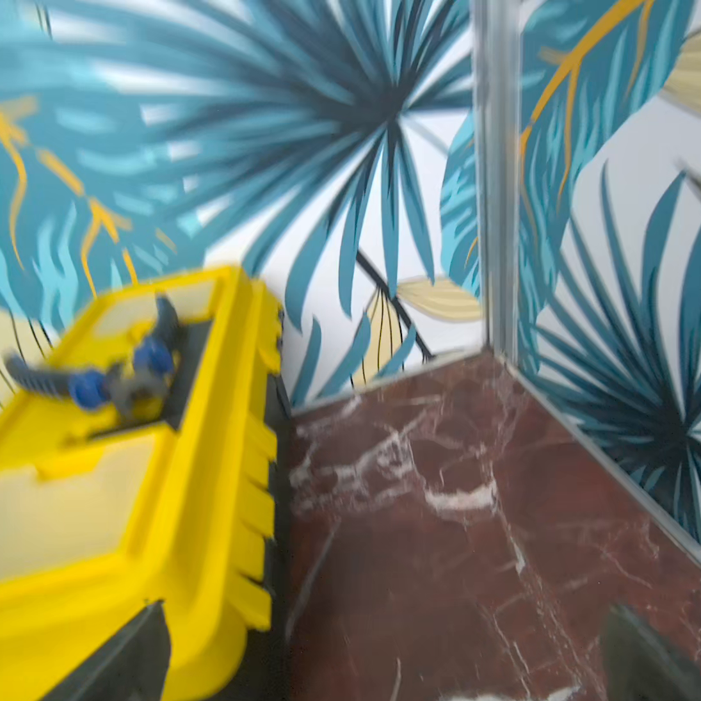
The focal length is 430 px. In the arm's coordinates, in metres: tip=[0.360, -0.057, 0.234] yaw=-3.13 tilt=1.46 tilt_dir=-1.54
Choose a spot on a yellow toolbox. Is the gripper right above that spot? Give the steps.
Yellow toolbox: pixel (87, 516)
Spot straight below the gripper: below the image
Error right in the image ≈ -0.142 m
Error up in the image ≈ 0.079 m
Image right, in the arm's axes = (cos(yaw), sin(yaw)) = (cos(-3.13), sin(-3.13)) = (-1.000, -0.012)
Image up, in the arm's axes = (-sin(yaw), cos(yaw)) = (0.012, -1.000)
Move = error right × image right + error up × image up = -0.142 × (-1.000, -0.012) + 0.079 × (0.012, -1.000) = (0.143, -0.077) m
Target = tip + move = (0.360, -0.057) + (0.143, -0.077) = (0.503, -0.134) m
Length of the move = √(0.143² + (-0.077)²) = 0.162 m
Lined up (within 0.02 m)? 0.162 ≥ 0.02, so no
